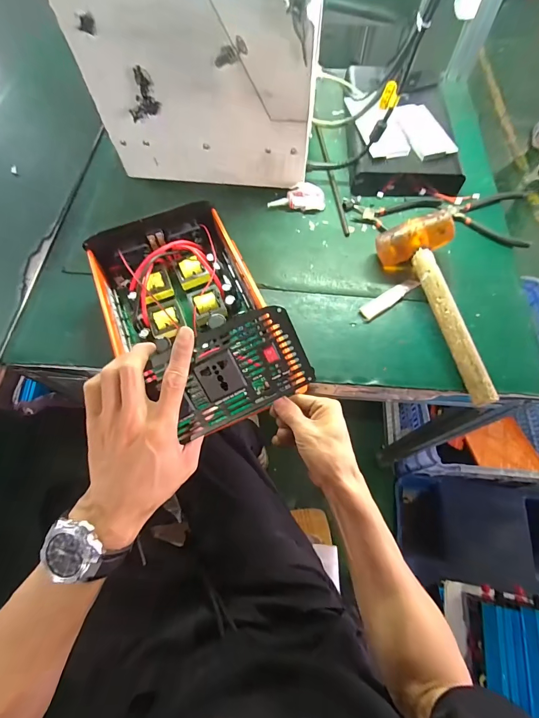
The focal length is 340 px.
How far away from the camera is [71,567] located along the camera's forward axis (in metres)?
0.269

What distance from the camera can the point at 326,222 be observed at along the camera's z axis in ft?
1.863

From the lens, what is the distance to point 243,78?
44.5 centimetres

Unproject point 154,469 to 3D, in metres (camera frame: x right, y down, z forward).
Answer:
(-0.100, 0.096, 0.291)

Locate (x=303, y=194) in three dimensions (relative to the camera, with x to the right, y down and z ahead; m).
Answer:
(0.059, -0.282, 0.575)

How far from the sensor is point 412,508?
1.029 m

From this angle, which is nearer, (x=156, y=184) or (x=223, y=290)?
(x=223, y=290)

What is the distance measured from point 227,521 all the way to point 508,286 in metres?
0.553

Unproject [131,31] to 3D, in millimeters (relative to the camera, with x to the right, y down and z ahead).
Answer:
(-170, -403, 413)

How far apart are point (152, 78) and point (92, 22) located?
0.257 ft

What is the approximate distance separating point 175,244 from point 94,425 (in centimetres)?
28.5

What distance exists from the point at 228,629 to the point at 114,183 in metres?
0.722

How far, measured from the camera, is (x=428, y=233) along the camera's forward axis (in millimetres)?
486

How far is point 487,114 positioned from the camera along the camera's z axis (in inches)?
78.11

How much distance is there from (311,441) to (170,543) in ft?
1.160

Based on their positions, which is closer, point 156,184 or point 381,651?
point 381,651

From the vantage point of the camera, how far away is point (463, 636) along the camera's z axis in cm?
65.8

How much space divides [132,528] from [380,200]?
602 mm

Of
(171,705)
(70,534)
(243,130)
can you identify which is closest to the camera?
(70,534)

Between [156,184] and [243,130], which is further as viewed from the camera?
[156,184]

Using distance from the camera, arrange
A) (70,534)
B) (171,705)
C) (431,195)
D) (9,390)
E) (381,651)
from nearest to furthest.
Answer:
1. (70,534)
2. (381,651)
3. (171,705)
4. (431,195)
5. (9,390)

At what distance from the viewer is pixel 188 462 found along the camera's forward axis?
1.079 feet

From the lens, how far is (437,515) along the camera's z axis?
3.079 feet
